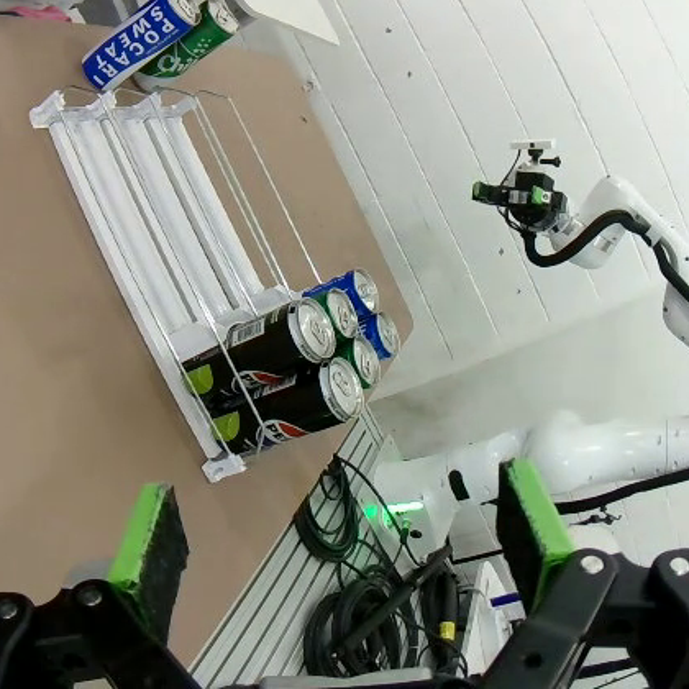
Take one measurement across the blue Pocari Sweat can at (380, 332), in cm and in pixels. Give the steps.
True span ≈ 5.0 cm
Opposite edges: (369, 317), (396, 353)
Span in pixels = √((396 - 369)² + (353 - 317)²) = 45 px
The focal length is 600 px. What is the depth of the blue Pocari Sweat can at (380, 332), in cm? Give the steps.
Depth = focal length × true span / span in pixels = 600 × 5.0 / 45 = 66.7 cm
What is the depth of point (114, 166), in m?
0.544
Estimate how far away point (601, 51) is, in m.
1.762
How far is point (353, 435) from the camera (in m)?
1.092
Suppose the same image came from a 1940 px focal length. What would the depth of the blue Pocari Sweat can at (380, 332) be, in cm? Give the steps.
Depth = focal length × true span / span in pixels = 1940 × 5.0 / 45 = 215.6 cm
